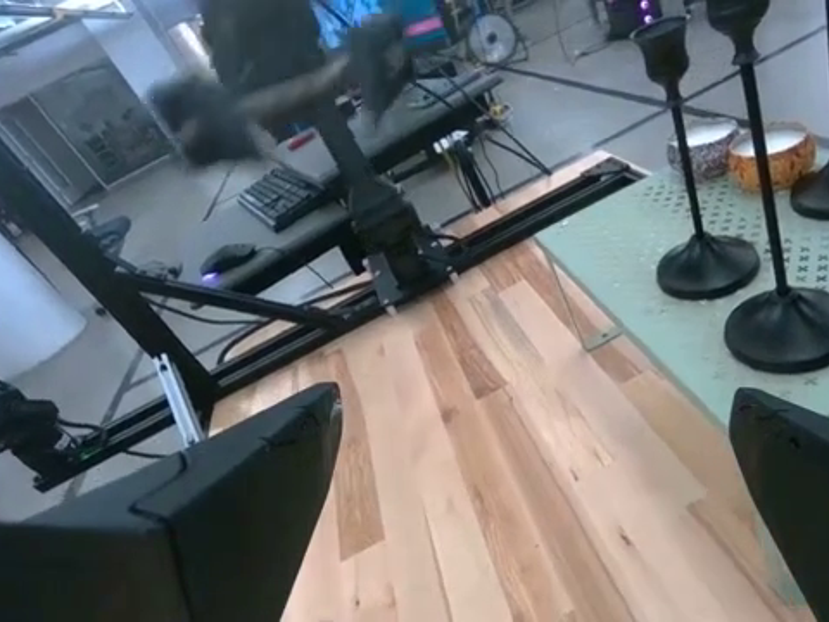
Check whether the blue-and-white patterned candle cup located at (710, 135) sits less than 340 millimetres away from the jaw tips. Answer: No.
